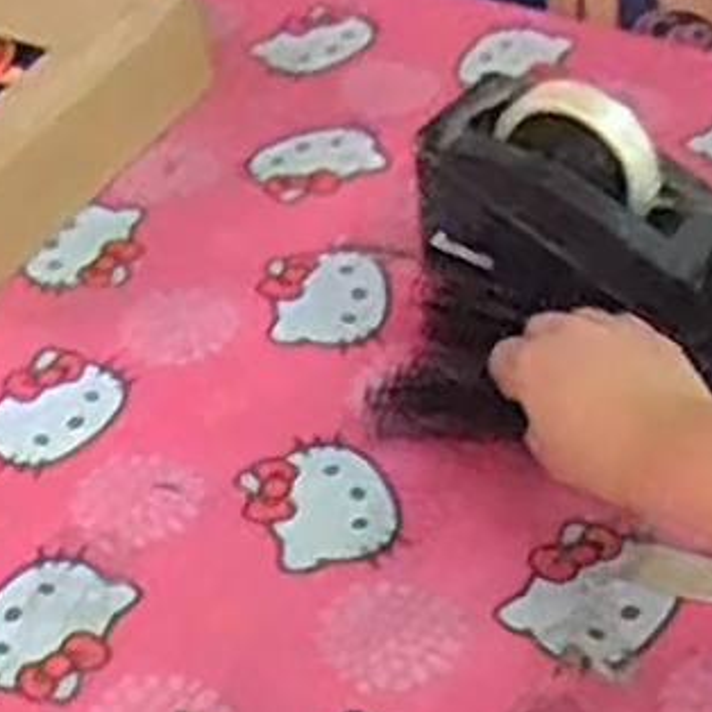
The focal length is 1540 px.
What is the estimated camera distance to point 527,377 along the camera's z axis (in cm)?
68.2

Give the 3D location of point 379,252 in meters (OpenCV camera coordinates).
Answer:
(0.014, -0.059, 0.886)

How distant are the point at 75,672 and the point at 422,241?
1.025 feet

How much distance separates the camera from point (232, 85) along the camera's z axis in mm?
1008

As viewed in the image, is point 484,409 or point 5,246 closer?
point 484,409

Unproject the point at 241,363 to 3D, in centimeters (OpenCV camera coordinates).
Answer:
(-6.2, 0.5, 83.6)

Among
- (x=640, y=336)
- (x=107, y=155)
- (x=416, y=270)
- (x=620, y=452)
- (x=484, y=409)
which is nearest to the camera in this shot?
(x=620, y=452)

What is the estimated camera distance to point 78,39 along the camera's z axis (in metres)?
0.952

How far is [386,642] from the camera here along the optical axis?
0.693 metres

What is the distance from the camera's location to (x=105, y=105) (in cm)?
93.9

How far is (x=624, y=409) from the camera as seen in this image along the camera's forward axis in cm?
62.2

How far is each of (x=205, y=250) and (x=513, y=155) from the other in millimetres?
204

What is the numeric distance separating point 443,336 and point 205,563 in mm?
177

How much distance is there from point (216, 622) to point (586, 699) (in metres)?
0.176

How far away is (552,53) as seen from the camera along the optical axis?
1019mm

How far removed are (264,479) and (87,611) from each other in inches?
4.38

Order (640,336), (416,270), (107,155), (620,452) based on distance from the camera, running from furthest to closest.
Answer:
(107,155), (416,270), (640,336), (620,452)

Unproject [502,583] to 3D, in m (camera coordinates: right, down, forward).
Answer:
(0.069, 0.107, 0.713)

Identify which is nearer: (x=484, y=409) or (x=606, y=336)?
(x=606, y=336)

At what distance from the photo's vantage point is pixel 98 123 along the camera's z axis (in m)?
0.940

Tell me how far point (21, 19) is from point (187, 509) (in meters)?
0.365

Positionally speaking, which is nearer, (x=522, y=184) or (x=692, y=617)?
(x=692, y=617)

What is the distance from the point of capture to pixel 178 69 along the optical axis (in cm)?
97.0
